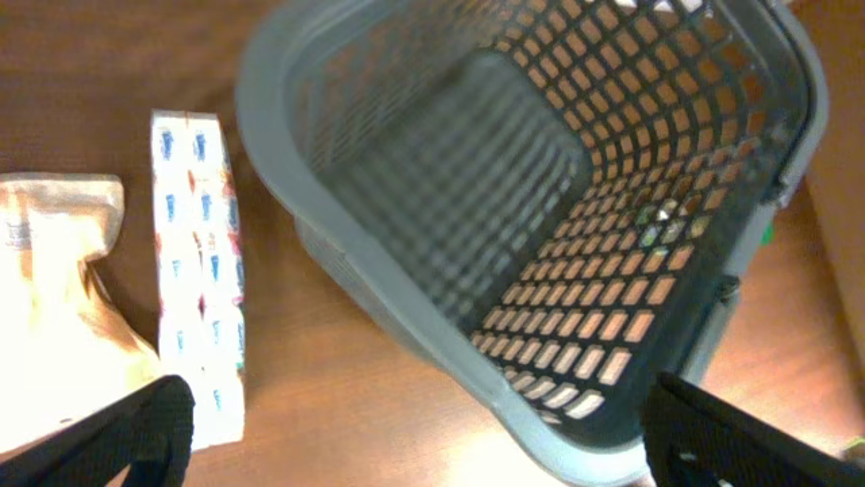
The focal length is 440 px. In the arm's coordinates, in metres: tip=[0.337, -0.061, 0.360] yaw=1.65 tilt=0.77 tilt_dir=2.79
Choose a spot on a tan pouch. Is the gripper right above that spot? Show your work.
Tan pouch: at (56, 298)
Spot straight below the gripper: (290, 356)
Error right in the picture ≈ -0.187 m
Error up in the picture ≈ 0.045 m
Picture right, in the arm's axes = (cos(yaw), sin(yaw)) = (cos(1.65), sin(1.65)) = (-0.079, 0.997)
Picture up, in the arm's axes = (-sin(yaw), cos(yaw)) = (-0.997, -0.079)
Move = error right × picture right + error up × picture up = -0.187 × (-0.079, 0.997) + 0.045 × (-0.997, -0.079) = (-0.030, -0.190) m
Goal = tip + move = (0.337, -0.061) + (-0.030, -0.190) = (0.307, -0.251) m
Length of the move = √((-0.030)² + (-0.190)²) = 0.192 m
Lined up (within 0.02 m)? 0.192 ≥ 0.02, so no
